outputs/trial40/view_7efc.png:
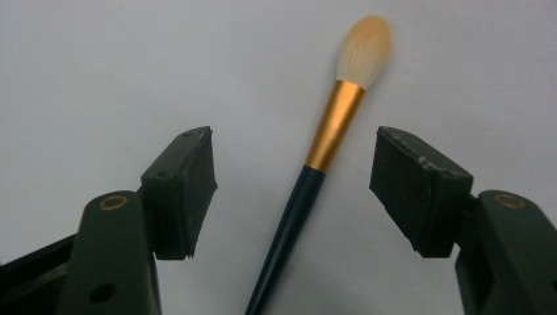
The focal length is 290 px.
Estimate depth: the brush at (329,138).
5.4 inches.
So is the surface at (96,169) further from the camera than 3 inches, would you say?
Yes.
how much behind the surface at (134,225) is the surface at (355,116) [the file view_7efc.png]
3.3 inches.
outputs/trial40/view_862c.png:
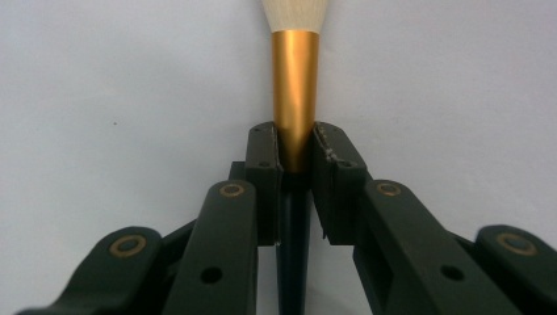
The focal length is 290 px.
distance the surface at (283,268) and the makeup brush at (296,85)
2.4 inches.
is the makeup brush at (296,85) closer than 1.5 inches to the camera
No.
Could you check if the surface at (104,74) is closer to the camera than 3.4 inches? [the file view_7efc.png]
No.
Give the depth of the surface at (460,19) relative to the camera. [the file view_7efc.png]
5.4 inches.
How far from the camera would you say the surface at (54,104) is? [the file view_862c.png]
4.2 inches.
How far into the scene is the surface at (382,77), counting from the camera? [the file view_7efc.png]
5.6 inches.
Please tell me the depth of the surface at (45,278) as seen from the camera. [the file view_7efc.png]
2.4 inches.
